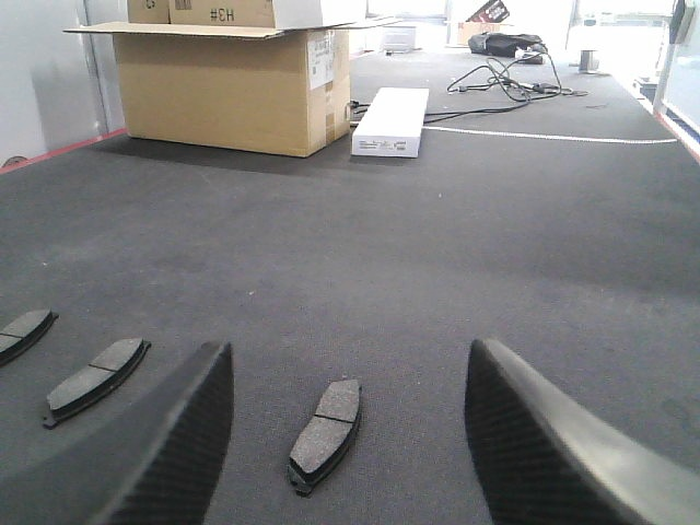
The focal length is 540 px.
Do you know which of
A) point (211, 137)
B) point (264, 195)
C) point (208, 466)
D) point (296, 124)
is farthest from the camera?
point (211, 137)

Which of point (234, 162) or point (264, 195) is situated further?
point (234, 162)

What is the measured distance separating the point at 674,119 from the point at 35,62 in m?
1.532

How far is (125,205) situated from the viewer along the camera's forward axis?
2.880ft

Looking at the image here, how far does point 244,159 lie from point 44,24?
52.2 cm

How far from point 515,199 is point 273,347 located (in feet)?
1.785

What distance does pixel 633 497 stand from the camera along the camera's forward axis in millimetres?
69

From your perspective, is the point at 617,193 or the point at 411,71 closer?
the point at 617,193

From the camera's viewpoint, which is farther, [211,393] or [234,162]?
[234,162]

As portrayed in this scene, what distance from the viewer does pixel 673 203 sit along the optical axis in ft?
2.884

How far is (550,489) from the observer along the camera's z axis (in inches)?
3.29

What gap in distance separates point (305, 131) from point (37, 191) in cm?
49.6

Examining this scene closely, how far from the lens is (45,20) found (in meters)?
1.162

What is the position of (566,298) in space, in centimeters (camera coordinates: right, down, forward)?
(24.6, 6.0, 61.2)

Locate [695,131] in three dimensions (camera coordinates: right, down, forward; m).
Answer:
(0.852, -0.278, 1.333)

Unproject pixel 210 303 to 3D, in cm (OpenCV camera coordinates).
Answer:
(-15.3, 6.6, 60.3)

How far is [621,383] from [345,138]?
3.004 ft

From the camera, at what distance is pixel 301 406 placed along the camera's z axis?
45.5cm

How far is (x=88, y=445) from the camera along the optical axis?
0.083m

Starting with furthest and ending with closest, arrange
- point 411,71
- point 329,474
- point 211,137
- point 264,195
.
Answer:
point 411,71, point 211,137, point 264,195, point 329,474

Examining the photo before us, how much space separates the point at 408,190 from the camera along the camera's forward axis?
0.942m

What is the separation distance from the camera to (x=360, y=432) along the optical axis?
1.405ft

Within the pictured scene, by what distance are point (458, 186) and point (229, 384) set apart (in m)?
0.881
